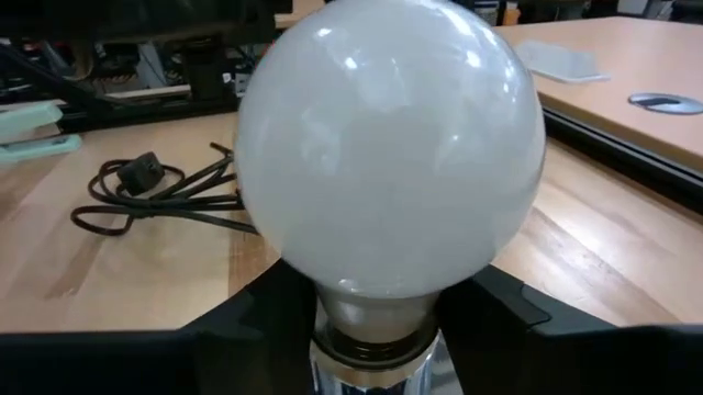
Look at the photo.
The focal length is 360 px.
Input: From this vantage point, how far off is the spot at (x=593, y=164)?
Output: 12.9 inches
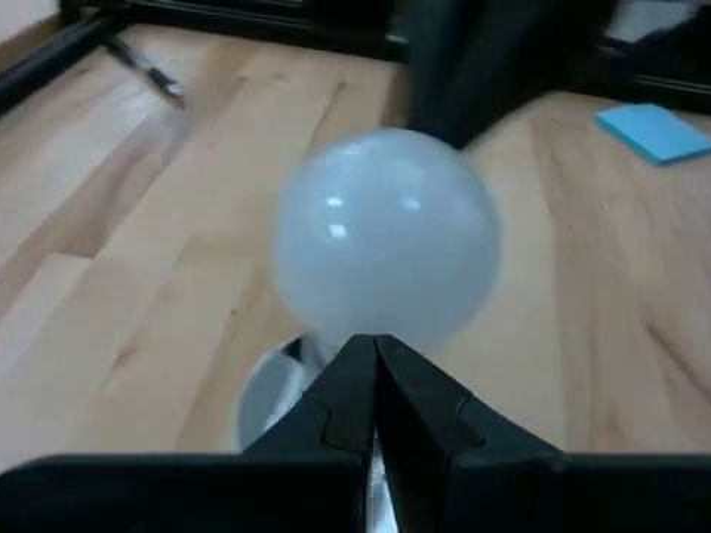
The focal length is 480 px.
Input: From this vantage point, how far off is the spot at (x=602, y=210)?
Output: 14.1 inches
